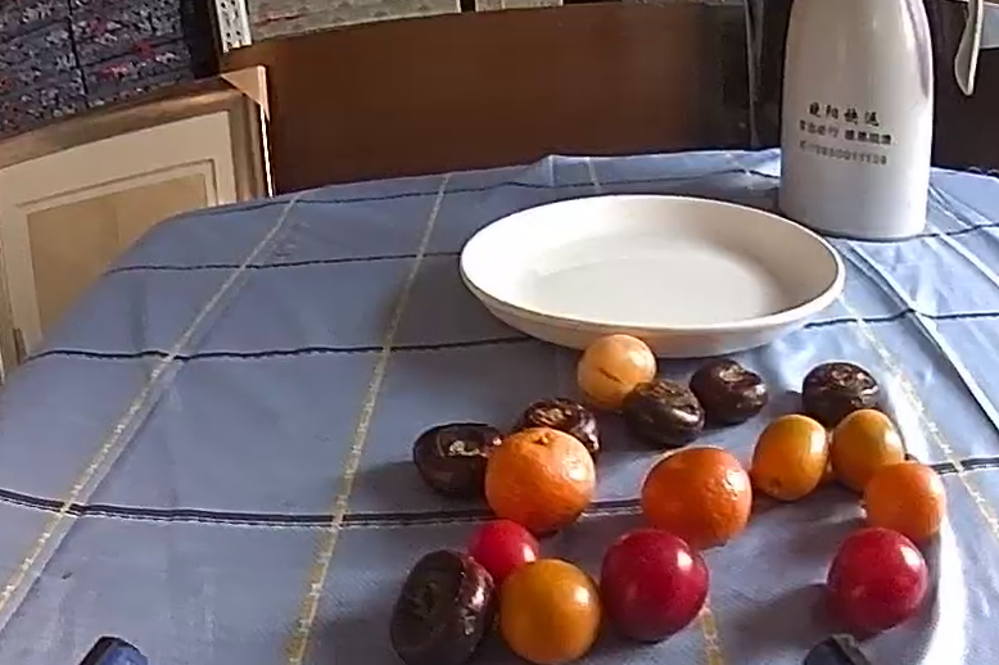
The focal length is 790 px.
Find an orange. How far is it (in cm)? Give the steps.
Pixel: (694, 493)
Endpoints: (651, 469), (747, 518)
Size in pixels = √((747 − 651)² + (518 − 469)²) = 108 px
Real size ≈ 4.5 cm
Distance from the camera = focal length × real size ÷ size in pixels = 790 × 4.5 ÷ 108 = 32.9 cm
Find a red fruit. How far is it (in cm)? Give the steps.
Pixel: (651, 580)
Endpoints: (654, 530), (654, 639)
Size in pixels = 639 − 530 = 109 px
Real size ≈ 4.0 cm
Distance from the camera = focal length × real size ÷ size in pixels = 790 × 4.0 ÷ 109 = 29.0 cm
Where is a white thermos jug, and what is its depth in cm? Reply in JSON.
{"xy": [858, 53], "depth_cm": 53.8}
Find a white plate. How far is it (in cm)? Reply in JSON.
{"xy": [687, 274], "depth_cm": 55.2}
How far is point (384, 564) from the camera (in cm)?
33.5
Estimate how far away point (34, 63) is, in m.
1.338
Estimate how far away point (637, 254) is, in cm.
58.3
